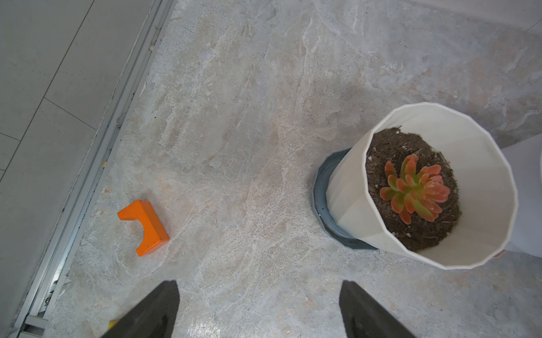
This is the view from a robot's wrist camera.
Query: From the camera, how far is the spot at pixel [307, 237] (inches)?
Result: It's roughly 11.0 inches from the lens.
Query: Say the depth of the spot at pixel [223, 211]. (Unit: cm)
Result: Roughly 27.4 centimeters from the viewpoint.
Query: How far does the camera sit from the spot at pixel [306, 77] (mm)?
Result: Approximately 343 millimeters.
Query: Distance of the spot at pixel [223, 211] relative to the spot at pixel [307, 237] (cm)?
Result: It's about 12.5 centimeters.
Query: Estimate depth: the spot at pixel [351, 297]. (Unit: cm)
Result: Estimated at 8.2 centimeters.
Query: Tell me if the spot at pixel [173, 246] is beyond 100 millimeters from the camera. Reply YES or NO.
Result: YES
